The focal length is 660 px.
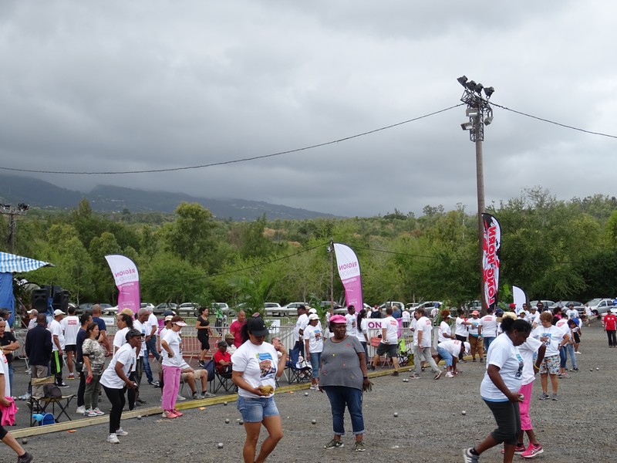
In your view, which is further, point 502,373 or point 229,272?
point 229,272

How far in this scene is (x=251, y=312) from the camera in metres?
28.3

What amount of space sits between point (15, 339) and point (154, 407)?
281cm

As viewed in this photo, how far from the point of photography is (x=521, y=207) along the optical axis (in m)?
45.8

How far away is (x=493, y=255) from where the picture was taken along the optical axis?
23.2m

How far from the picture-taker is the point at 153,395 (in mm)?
13953

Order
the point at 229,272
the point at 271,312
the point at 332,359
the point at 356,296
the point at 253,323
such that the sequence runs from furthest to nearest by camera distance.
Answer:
the point at 229,272 → the point at 271,312 → the point at 356,296 → the point at 332,359 → the point at 253,323

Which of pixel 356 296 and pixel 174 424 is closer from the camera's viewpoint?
pixel 174 424

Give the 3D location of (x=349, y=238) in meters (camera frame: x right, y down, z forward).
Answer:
(4.22, 0.75, 67.75)

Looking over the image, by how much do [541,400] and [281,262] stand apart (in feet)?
177

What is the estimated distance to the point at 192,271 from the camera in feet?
207

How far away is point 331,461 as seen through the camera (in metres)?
7.85

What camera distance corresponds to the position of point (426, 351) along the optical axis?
56.0 ft

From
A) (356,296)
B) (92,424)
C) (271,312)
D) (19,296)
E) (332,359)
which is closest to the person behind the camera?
(332,359)

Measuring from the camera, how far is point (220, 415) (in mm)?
11531

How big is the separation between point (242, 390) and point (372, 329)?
13.2 meters

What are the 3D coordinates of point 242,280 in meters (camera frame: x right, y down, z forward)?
(-2.96, 2.20, 29.77)

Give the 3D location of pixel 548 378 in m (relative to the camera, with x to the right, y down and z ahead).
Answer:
(5.94, 3.63, 16.39)

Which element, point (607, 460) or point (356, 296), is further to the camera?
point (356, 296)

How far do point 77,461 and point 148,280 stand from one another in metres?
54.7

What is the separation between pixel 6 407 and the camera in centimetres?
727

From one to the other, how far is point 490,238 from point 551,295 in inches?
1398

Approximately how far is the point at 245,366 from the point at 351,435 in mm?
3161
